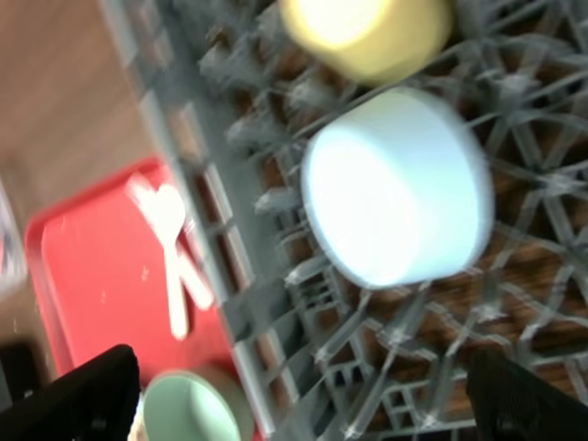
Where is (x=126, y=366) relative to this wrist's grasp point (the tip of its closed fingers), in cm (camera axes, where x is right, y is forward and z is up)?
(-3.9, -0.5, 0.2)

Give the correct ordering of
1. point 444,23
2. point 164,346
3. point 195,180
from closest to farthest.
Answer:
point 444,23, point 195,180, point 164,346

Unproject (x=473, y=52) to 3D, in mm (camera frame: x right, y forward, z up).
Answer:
(122, 265, 114)

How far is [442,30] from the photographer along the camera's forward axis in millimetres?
256

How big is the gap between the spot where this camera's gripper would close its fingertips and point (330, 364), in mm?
259

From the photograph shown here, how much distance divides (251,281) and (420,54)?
196 mm

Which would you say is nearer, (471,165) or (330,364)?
(471,165)

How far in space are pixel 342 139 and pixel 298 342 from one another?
179mm

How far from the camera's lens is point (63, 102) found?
0.48 m

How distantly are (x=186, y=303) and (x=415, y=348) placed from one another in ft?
0.78

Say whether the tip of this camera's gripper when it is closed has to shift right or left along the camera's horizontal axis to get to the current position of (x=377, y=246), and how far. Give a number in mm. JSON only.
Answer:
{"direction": "right", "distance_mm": 46}

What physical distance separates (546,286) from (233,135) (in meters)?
0.27

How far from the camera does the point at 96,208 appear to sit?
18.57 inches

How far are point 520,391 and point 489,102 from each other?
9.44 inches

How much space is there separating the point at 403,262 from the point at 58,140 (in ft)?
1.53

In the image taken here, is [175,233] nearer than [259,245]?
No

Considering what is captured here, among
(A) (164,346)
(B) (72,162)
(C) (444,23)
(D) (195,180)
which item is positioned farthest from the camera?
(B) (72,162)

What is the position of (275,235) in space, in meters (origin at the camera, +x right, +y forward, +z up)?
(-0.016, 0.348, -0.013)

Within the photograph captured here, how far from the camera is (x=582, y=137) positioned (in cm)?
24.4

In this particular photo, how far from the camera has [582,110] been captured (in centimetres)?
24.2

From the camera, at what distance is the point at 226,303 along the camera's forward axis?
0.916ft

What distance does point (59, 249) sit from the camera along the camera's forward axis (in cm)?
51.4

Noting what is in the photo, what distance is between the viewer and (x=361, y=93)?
1.008 feet

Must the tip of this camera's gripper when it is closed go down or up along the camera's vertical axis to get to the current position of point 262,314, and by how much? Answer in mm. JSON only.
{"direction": "down", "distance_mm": 37}

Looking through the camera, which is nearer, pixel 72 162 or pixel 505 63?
pixel 505 63

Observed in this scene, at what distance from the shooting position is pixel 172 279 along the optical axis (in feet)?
1.35

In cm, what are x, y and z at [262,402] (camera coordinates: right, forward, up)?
(-2.1, 27.1, -12.4)
